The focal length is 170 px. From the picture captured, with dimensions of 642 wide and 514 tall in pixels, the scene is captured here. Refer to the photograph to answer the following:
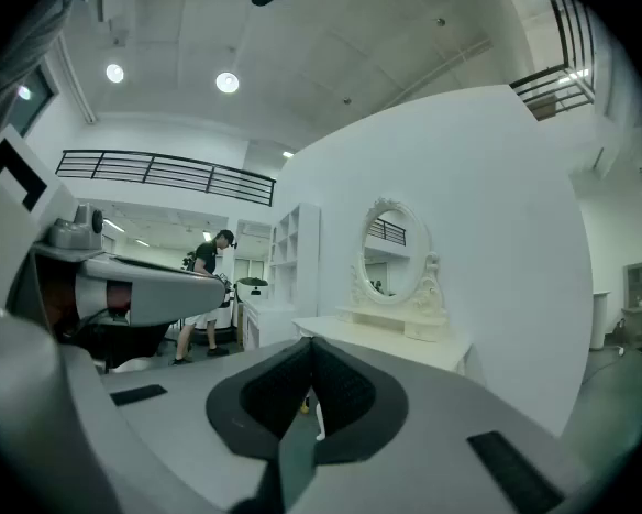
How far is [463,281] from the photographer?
0.647m

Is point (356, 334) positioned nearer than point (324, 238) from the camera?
Yes

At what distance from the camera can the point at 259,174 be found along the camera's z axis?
3.921 m

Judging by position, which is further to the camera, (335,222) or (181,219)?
(181,219)

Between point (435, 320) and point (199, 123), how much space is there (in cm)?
608.1

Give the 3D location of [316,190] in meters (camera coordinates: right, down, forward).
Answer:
(-0.057, -0.833, 2.008)

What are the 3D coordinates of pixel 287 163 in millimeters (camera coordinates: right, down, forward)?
(-719, -2057, 3312)

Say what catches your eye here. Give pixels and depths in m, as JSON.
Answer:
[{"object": "table", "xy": [396, 338], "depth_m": 0.718}]

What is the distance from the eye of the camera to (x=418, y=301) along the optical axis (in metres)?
0.806

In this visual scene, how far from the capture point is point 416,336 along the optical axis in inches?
26.50

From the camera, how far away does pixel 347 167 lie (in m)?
1.501

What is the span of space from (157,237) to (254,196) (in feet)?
10.525

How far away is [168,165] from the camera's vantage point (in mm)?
2703

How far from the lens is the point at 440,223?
2.533 feet

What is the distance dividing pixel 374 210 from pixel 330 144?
1323 millimetres

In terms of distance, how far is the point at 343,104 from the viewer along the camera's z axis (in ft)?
11.863

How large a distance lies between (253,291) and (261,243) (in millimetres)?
2647

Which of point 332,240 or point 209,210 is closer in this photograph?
point 332,240
